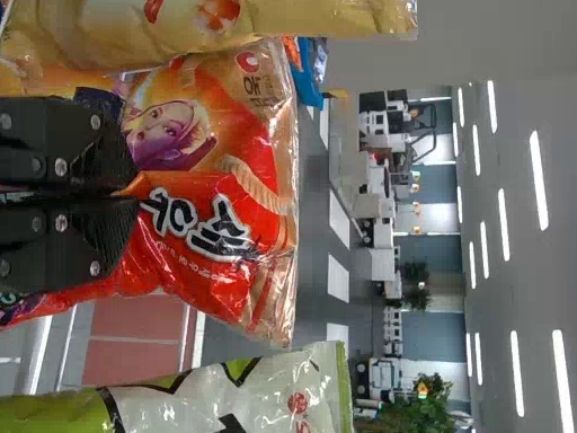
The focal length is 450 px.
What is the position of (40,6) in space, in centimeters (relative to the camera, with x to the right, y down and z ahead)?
(-13.5, -11.4, 23.2)

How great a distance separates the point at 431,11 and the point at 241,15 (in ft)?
5.542

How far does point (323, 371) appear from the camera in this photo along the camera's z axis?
22.8 centimetres

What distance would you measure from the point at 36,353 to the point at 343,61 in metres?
1.927

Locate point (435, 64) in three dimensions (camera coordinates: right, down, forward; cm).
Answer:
(65.6, -67.9, 194.6)

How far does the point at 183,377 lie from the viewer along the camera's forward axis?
21.5cm

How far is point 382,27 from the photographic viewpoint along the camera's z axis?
0.183 metres

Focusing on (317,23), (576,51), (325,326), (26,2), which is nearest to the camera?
(317,23)

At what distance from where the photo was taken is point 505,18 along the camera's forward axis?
5.354 ft

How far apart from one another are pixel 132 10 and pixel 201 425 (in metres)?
0.197

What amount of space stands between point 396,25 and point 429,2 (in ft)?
5.405

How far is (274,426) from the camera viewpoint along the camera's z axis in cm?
21.0

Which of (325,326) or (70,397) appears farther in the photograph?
(325,326)

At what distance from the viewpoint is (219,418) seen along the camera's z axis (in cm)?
20.7

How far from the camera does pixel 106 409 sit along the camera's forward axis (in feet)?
0.649

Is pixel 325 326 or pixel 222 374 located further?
pixel 325 326

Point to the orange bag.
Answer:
(225, 133)

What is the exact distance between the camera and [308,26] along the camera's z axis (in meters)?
0.190
